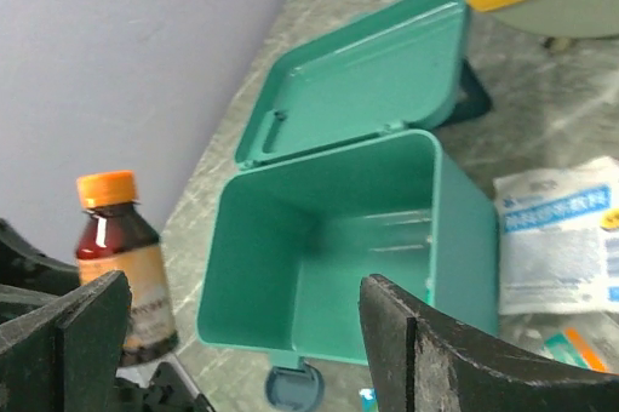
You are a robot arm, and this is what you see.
**Question:** Is the orange cap at [112, 188] within 27 cm of the gripper's fingertips, taking the shortest straight path?
**Answer:** Yes

**Question:** Moving the gripper left: does that take it toward the brown bottle?
**Answer:** Yes

**Question:** Is 3 cm of forward travel too little to carry the fingertips to the point where they line up with the brown bottle?
**Answer:** Yes

